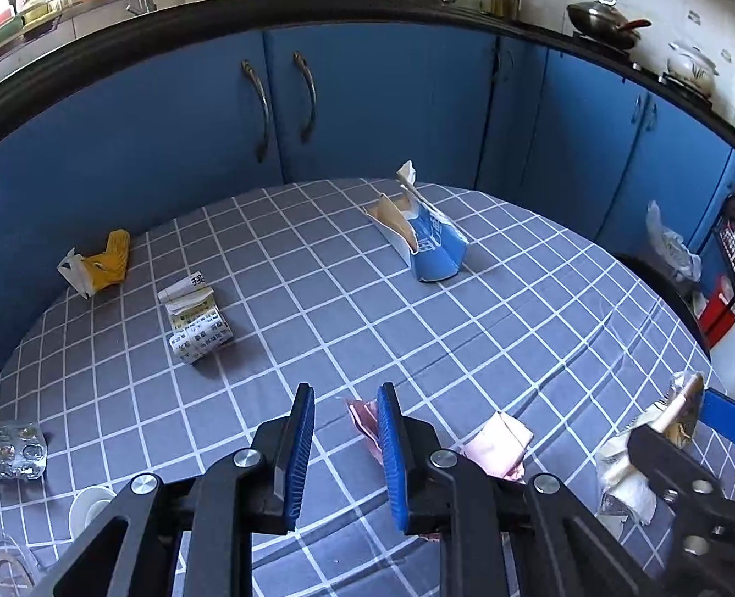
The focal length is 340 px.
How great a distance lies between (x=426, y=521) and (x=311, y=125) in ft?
1.247

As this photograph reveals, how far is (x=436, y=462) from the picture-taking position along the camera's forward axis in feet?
0.245

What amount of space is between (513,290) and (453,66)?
58.7 centimetres

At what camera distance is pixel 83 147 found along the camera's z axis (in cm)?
16.7

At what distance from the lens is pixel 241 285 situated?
19.9 cm

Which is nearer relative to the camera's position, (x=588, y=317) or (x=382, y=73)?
(x=588, y=317)

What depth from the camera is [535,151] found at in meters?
1.103

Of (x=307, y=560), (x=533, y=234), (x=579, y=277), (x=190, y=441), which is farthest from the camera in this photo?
(x=533, y=234)

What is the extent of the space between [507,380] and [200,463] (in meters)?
0.154

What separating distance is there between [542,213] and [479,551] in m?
1.442

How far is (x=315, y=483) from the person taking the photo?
125mm

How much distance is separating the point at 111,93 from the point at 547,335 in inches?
13.62

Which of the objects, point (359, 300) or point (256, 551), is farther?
point (359, 300)

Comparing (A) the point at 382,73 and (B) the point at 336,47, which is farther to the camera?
(A) the point at 382,73

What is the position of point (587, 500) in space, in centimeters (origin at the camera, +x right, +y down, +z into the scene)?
(10.8, 9.4, 11.5)

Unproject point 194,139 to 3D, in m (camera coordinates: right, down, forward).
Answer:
(-0.152, -0.145, 0.252)

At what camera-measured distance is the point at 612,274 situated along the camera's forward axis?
22.0cm

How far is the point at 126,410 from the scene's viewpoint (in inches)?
5.46

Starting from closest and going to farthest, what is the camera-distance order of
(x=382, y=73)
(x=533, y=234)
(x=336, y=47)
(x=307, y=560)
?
(x=307, y=560) → (x=533, y=234) → (x=336, y=47) → (x=382, y=73)

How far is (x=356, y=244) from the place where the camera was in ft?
0.746

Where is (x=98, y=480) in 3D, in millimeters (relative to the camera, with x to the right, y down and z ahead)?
(-133, 90, 110)

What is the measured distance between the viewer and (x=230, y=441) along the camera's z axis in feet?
0.443

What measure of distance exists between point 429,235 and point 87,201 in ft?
0.860
